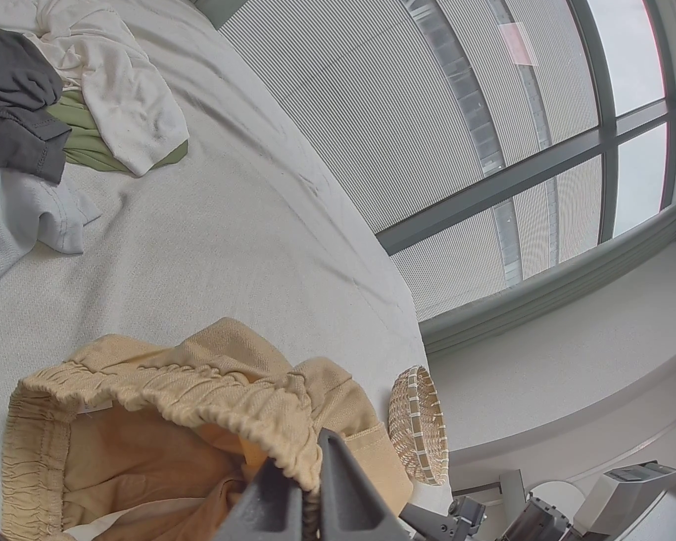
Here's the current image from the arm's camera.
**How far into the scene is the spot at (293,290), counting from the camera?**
The estimated depth of the spot at (293,290) from the camera is 0.392 metres.

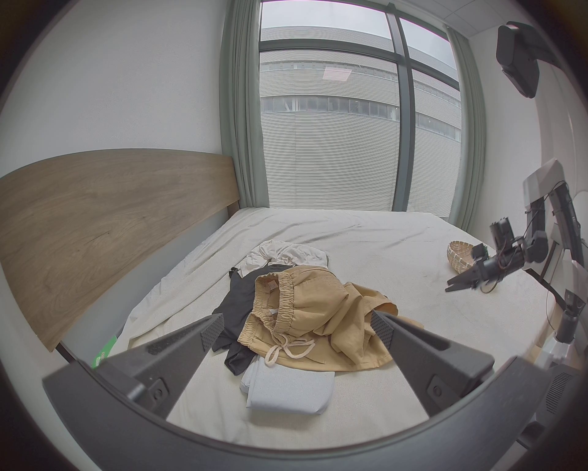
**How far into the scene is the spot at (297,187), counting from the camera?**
The estimated depth of the spot at (297,187) from the camera is 1.442 metres.

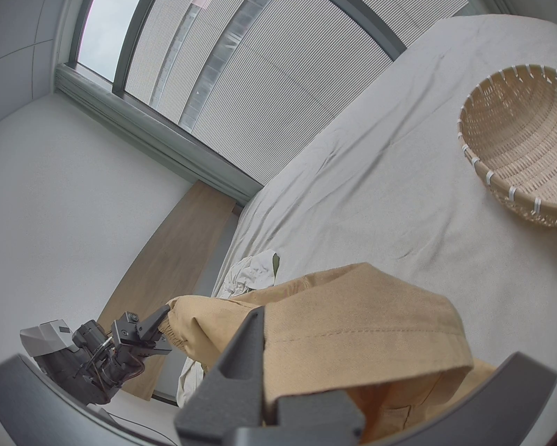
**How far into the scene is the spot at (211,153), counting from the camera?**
The estimated depth of the spot at (211,153) from the camera is 1.299 metres.

